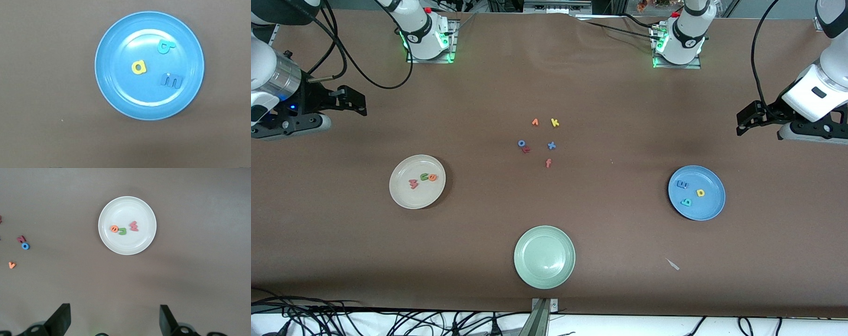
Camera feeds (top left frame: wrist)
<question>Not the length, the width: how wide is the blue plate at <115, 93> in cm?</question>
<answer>~19.8 cm</answer>
